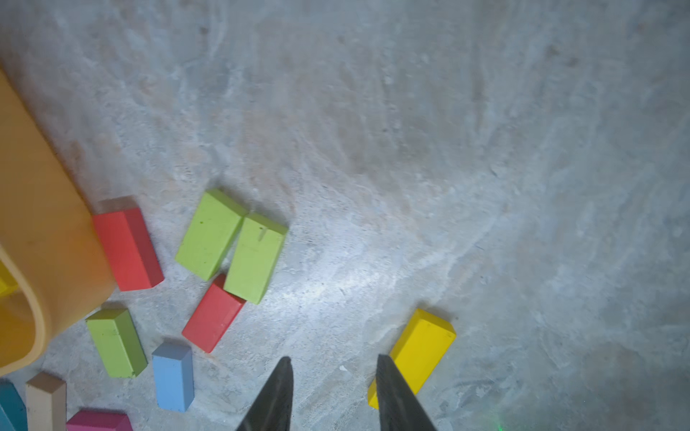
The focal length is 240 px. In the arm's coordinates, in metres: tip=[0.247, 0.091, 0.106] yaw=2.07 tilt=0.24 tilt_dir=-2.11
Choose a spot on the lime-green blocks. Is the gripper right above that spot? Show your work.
Lime-green blocks: at (208, 236)
Spot straight below the gripper: (353, 262)
Offset right in the image ~ -0.105 m
Offset up in the image ~ 0.021 m
Image right, in the arm's axes = (cos(yaw), sin(yaw)) = (cos(2.07), sin(2.07)) = (-0.479, 0.878)
Image up, in the arm's axes = (-sin(yaw), cos(yaw)) = (-0.878, -0.479)
Move = offset right * image right + offset up * image up = -0.105 * (-0.479, 0.878) + 0.021 * (-0.878, -0.479) = (0.032, -0.102) m
New position = tip + move = (0.247, 0.091) + (0.032, -0.102) = (0.279, -0.011) m
Length of the move = sqrt(0.032**2 + (-0.102)**2) = 0.107 m
Lined up (within 0.02 m)? 0.107 >= 0.02, so no
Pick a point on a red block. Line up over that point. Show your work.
Red block: at (213, 314)
Spot straight below the gripper: (353, 262)
Offset right in the image ~ -0.112 m
Offset up in the image ~ -0.042 m
Image right, in the arm's axes = (cos(yaw), sin(yaw)) = (cos(2.07), sin(2.07)) = (-0.479, 0.878)
Image up, in the arm's axes = (-sin(yaw), cos(yaw)) = (-0.878, -0.479)
Move = offset right * image right + offset up * image up = -0.112 * (-0.479, 0.878) + (-0.042) * (-0.878, -0.479) = (0.091, -0.078) m
New position = tip + move = (0.247, 0.091) + (0.091, -0.078) = (0.338, 0.013) m
Length of the move = sqrt(0.091**2 + (-0.078)**2) = 0.120 m
Lined up before the move (within 0.02 m)? 0.120 >= 0.02, so no
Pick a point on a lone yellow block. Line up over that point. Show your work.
Lone yellow block: at (414, 357)
Spot straight below the gripper: (353, 262)
Offset right in the image ~ 0.049 m
Offset up in the image ~ -0.067 m
Image right, in the arm's axes = (cos(yaw), sin(yaw)) = (cos(2.07), sin(2.07)) = (-0.479, 0.878)
Image up, in the arm's axes = (-sin(yaw), cos(yaw)) = (-0.878, -0.479)
Move = offset right * image right + offset up * image up = 0.049 * (-0.479, 0.878) + (-0.067) * (-0.878, -0.479) = (0.035, 0.075) m
New position = tip + move = (0.247, 0.091) + (0.035, 0.075) = (0.282, 0.166) m
Length of the move = sqrt(0.035**2 + 0.075**2) = 0.083 m
Lined up before the move (within 0.02 m)? 0.083 >= 0.02, so no
